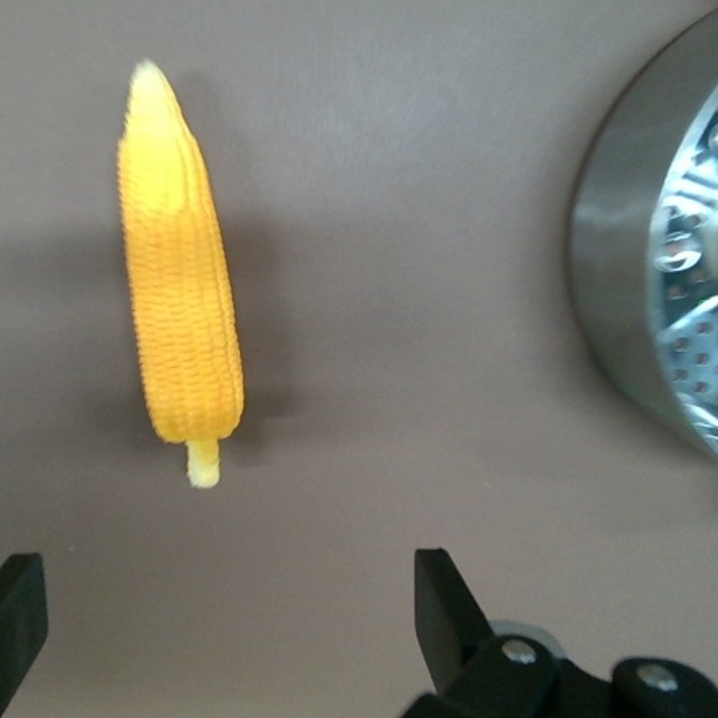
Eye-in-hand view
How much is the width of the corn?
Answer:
4.5 centimeters.
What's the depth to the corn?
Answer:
29.5 centimeters.
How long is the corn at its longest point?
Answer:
21.3 centimeters.
